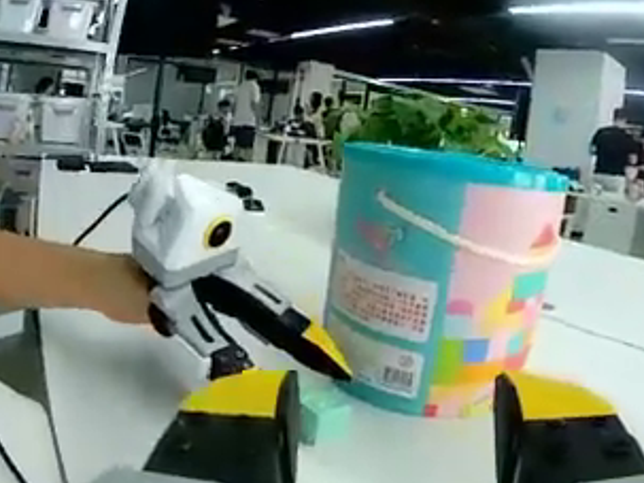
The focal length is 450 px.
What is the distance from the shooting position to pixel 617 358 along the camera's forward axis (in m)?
0.432

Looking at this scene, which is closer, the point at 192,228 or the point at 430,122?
the point at 192,228

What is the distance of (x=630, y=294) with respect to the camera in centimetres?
66.0

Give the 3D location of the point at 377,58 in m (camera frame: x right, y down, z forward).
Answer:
(0.712, -2.428, 5.552)

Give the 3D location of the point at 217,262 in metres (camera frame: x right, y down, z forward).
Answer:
(-0.080, 0.018, 0.339)

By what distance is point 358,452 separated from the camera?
29.2 cm

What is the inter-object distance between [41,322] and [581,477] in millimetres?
458

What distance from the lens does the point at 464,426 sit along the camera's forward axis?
32.5 cm

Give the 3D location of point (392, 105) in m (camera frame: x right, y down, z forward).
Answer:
(0.123, -0.240, 0.754)

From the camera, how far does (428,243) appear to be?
0.999 feet

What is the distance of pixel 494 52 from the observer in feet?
16.631

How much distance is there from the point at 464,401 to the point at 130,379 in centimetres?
26.9

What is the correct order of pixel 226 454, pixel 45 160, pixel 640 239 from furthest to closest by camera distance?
pixel 640 239 > pixel 45 160 > pixel 226 454

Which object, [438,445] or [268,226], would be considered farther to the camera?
[268,226]

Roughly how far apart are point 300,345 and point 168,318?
101mm

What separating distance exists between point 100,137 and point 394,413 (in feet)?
7.417

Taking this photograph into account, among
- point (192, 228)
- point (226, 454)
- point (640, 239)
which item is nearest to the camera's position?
point (226, 454)

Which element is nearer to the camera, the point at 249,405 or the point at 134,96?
the point at 249,405

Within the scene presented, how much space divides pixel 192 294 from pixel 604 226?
3246mm

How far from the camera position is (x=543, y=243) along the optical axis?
31.1 centimetres

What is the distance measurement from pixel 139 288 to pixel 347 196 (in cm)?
18.4

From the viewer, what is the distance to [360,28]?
5.363 meters

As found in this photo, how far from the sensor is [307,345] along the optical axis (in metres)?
0.334
